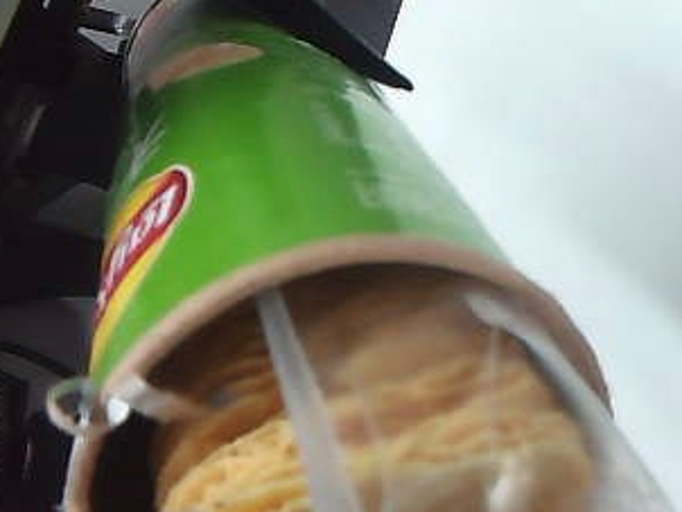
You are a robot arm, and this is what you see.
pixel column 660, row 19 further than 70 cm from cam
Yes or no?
No.
